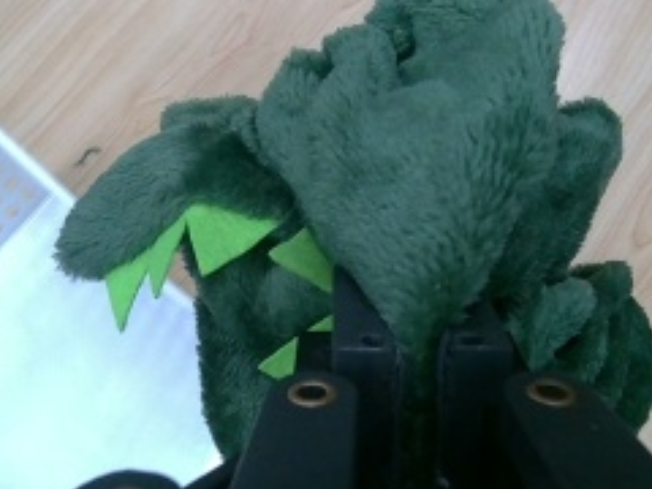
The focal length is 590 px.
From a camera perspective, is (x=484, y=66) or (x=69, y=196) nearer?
(x=484, y=66)

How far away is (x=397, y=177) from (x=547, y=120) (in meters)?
0.024

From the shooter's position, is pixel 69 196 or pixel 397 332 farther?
pixel 69 196

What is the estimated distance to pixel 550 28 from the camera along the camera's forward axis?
0.295 ft

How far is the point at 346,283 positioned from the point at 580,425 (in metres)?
0.042

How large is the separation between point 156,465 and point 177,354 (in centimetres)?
6.1

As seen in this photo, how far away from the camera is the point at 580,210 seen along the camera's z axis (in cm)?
11.0

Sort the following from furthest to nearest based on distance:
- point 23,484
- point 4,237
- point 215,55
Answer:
point 215,55 > point 4,237 > point 23,484

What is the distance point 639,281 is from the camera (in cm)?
31.4

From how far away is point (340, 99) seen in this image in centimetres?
9.4

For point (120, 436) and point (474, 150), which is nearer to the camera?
point (474, 150)

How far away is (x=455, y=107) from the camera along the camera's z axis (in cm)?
8.7

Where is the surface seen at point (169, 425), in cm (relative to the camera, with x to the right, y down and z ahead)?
(-8.6, 10.0, 32.2)

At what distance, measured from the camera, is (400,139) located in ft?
0.289

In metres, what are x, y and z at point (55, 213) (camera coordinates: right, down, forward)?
(-0.164, -0.019, 0.362)

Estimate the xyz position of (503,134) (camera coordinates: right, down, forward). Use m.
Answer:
(0.026, -0.016, 0.085)

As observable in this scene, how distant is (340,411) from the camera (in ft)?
0.224

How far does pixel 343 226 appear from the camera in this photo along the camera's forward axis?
92mm

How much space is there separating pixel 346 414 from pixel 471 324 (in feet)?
0.087

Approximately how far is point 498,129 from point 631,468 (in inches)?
1.90

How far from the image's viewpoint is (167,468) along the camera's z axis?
0.316 metres

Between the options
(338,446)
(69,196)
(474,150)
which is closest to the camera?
(338,446)

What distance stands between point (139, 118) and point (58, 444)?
200mm
